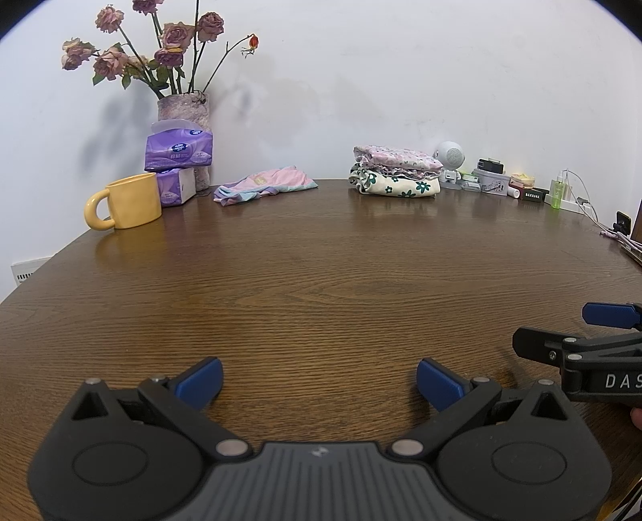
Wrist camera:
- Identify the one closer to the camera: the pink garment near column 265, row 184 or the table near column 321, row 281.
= table
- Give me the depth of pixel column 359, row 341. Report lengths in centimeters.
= 19
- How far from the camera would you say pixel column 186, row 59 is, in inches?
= 21
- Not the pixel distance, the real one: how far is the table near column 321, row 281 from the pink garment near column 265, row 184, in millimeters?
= 390
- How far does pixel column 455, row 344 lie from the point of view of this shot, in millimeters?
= 181
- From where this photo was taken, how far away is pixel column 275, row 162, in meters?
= 0.72
